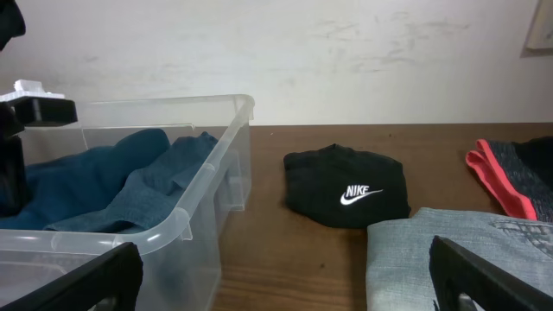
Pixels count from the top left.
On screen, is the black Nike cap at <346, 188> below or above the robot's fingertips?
above
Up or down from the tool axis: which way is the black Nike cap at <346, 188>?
down
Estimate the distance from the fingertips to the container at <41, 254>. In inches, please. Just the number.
6.4
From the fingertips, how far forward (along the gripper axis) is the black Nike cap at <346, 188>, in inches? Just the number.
9.2
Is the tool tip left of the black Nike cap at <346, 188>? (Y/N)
Y
